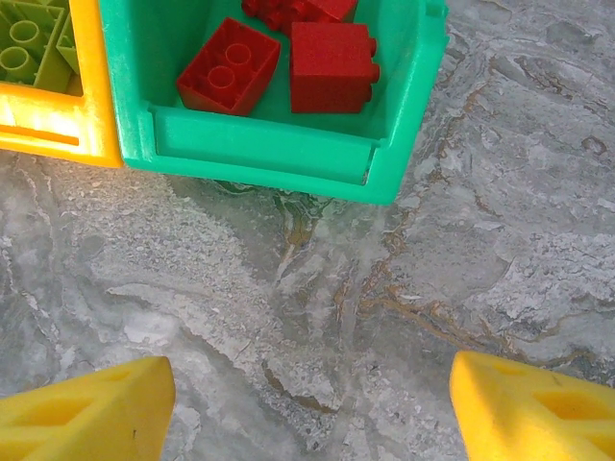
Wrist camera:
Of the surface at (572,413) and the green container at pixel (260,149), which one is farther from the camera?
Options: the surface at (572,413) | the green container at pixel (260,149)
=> the green container at pixel (260,149)
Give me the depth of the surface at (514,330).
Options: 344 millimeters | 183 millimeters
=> 183 millimeters
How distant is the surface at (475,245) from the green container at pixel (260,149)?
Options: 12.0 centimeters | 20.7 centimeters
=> 12.0 centimeters
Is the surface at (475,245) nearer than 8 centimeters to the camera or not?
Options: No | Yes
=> No
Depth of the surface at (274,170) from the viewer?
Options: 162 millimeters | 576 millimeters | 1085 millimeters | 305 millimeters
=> 162 millimeters
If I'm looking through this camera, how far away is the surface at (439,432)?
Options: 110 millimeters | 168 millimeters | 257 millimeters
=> 168 millimeters
